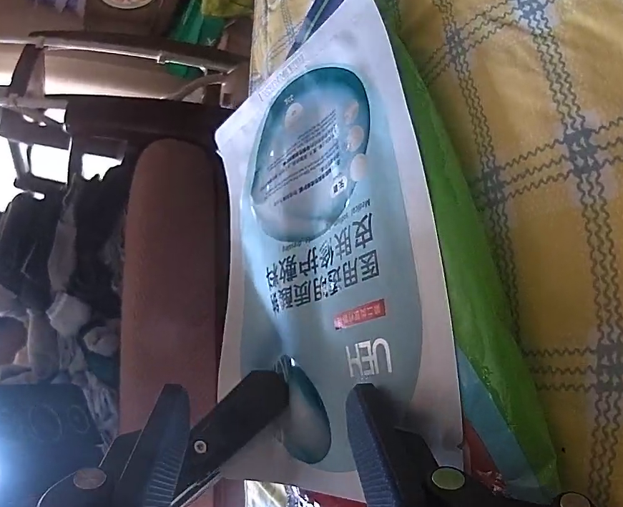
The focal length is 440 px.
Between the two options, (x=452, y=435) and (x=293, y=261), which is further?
(x=293, y=261)

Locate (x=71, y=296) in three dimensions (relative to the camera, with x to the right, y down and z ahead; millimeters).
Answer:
(-447, 76, 736)

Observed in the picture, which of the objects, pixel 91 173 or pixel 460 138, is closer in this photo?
pixel 460 138

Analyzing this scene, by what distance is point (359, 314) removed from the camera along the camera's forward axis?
0.413 ft

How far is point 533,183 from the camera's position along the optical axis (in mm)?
97

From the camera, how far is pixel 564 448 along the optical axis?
8.1 cm

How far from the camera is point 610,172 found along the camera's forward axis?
0.078m

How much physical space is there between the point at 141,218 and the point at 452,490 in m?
0.719

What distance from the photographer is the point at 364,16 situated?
142 mm

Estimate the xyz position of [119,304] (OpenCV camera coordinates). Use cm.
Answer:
(-35.8, 9.4, 76.7)

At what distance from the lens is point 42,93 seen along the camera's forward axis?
1.097m

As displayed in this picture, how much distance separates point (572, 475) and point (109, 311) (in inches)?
32.06

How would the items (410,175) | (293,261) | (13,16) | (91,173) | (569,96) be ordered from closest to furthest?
(569,96)
(410,175)
(293,261)
(91,173)
(13,16)

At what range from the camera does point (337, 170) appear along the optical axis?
143 mm

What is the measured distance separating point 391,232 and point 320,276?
32 millimetres

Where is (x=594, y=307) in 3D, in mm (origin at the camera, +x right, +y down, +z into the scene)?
(61, 10, 80)

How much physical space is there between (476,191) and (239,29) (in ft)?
4.550

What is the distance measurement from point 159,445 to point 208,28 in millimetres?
1476

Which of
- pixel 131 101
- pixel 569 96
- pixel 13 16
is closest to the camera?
pixel 569 96

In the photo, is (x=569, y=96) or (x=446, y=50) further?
(x=446, y=50)

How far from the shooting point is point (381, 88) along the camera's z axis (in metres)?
0.130

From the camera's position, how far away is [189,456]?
0.143 meters

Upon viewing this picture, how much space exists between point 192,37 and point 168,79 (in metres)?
0.195
